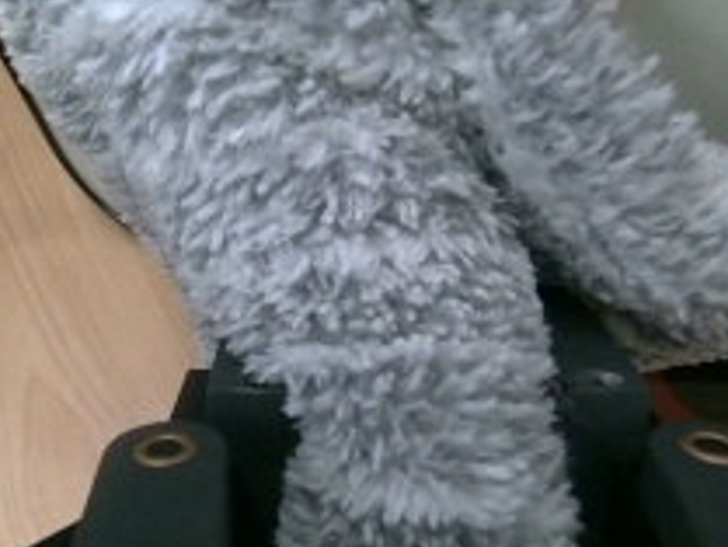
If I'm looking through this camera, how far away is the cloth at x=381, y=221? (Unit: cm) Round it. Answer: That's 8 cm.
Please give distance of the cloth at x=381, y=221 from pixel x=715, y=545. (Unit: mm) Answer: Approximately 40 mm.
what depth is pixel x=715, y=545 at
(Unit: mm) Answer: It's about 60 mm away.
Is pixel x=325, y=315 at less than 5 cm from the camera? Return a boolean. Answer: False
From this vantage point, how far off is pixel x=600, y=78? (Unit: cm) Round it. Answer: 8 cm or so.
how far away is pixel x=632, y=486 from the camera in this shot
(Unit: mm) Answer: It's roughly 76 mm from the lens.
